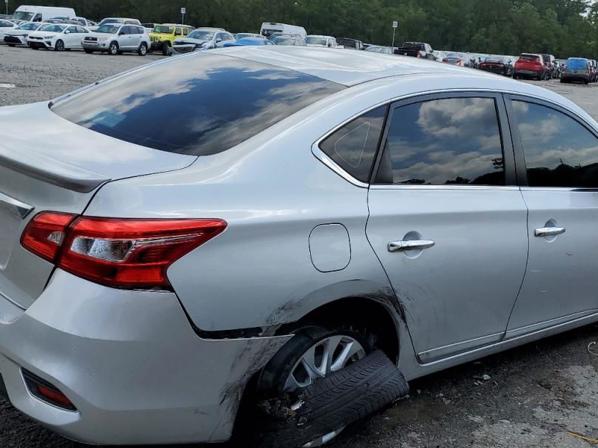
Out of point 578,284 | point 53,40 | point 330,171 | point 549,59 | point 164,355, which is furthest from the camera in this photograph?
point 549,59

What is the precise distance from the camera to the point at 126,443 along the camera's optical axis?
287cm

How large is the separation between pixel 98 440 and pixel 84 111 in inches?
63.7

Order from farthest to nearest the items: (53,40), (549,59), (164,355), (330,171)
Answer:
(549,59) > (53,40) > (330,171) > (164,355)

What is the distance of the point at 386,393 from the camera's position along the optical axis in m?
3.36

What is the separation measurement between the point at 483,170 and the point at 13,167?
2160 millimetres

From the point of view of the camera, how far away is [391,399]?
3.38m

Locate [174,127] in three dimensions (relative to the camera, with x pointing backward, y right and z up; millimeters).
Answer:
(-3374, -515, 399)

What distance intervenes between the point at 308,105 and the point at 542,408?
200 centimetres

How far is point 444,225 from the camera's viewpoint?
358 centimetres

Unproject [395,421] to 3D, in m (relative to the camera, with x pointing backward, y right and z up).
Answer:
(-3.83, 0.46, -0.94)

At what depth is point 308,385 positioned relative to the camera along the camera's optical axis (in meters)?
3.27

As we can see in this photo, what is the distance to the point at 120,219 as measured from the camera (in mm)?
2686

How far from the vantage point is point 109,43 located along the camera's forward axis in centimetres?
4158

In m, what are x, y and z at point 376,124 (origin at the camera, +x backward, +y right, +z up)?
(-3.49, 0.33, 0.43)

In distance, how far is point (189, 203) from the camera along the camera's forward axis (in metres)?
2.81

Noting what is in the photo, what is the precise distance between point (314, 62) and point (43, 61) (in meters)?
28.4

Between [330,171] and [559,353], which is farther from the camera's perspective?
[559,353]

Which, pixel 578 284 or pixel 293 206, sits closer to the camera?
pixel 293 206

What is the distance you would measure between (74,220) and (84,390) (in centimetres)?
57

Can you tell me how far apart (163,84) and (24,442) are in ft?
5.65

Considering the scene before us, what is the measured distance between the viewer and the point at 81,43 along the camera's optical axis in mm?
42059

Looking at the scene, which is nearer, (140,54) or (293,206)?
(293,206)
